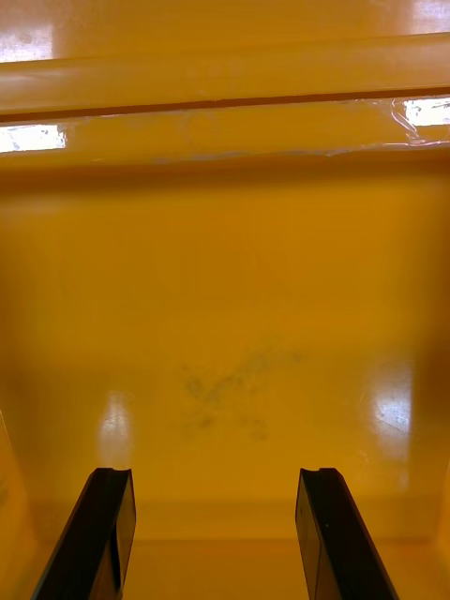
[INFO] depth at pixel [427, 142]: 0.123 m
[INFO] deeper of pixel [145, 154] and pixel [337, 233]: Pixel [337, 233]
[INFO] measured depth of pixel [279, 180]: 0.190 m
